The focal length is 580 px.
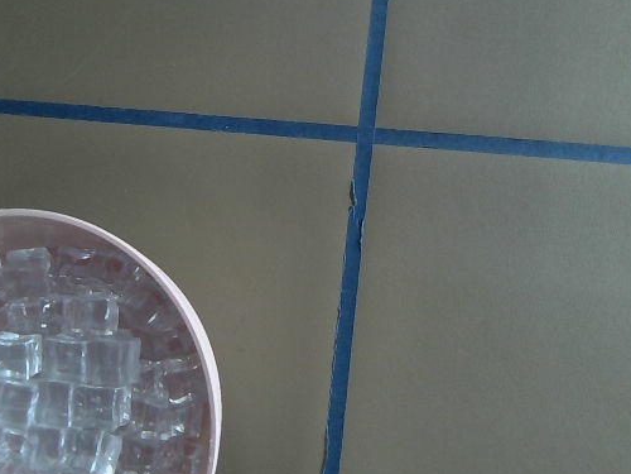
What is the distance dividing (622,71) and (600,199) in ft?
0.26

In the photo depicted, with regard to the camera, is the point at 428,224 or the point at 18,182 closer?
the point at 428,224

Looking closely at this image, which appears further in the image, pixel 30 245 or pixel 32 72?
pixel 32 72

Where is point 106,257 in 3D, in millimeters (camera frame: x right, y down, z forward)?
(-116, 11, 321)

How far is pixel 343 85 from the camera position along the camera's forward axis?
364 millimetres

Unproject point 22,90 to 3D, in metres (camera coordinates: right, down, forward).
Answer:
(-0.196, -0.098, 0.382)

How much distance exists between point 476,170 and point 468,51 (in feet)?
0.24

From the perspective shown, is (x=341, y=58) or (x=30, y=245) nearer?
(x=30, y=245)

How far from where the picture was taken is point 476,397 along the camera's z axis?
35.2cm

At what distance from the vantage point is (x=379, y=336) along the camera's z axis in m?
0.36

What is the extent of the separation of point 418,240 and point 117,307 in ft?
0.59

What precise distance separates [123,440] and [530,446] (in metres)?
0.23

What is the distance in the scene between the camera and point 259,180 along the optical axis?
1.203 ft

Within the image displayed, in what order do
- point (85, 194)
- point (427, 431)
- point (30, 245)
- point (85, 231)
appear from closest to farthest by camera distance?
point (85, 231) < point (30, 245) < point (427, 431) < point (85, 194)

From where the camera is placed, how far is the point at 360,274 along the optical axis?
360 mm

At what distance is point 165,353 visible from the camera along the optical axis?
1.021 ft

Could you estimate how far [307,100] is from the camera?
0.37 m

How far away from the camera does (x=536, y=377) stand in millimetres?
349

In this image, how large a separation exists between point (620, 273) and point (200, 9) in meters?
0.30

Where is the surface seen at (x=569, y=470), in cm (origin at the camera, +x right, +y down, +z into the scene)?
(14.8, 13.6, 34.6)

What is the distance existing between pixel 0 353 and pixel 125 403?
75 mm

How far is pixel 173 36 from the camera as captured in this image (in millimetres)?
375

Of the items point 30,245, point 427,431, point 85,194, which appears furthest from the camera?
point 85,194
